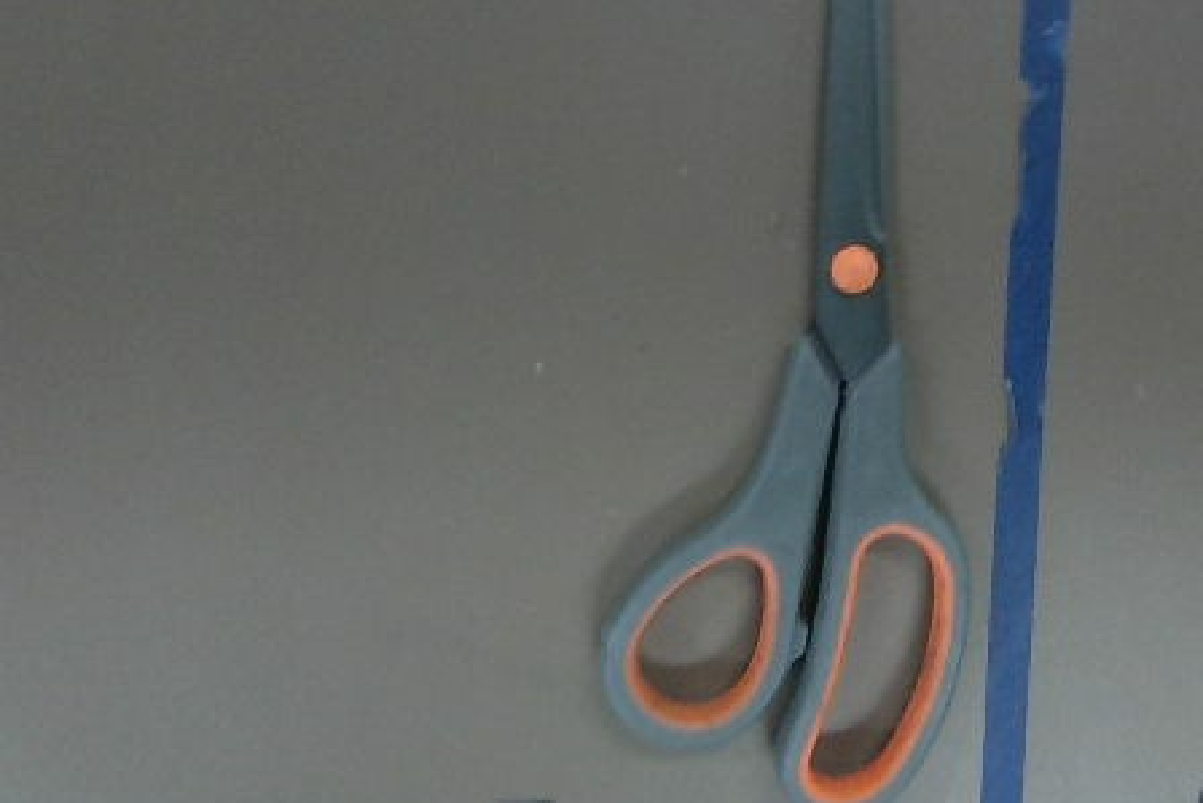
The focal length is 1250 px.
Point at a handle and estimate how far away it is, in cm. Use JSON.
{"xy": [876, 498], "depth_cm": 27.3}
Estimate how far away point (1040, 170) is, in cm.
26.9
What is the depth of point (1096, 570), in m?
0.29
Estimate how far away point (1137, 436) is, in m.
0.28
